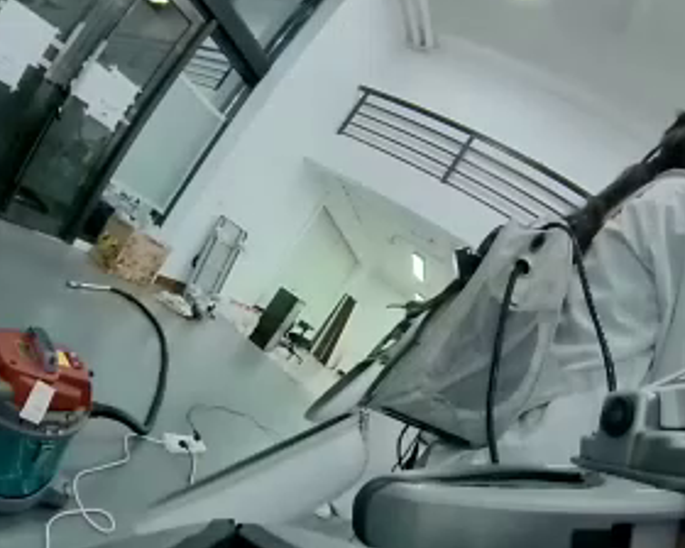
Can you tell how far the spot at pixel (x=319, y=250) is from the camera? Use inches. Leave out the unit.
278.4
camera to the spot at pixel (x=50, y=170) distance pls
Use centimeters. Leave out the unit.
246.6
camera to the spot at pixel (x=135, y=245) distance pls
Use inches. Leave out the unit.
120.4
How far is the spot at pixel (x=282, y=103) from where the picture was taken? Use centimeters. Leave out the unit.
416.1
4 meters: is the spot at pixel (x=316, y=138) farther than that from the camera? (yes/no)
yes
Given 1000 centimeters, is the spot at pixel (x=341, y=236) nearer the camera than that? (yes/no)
yes
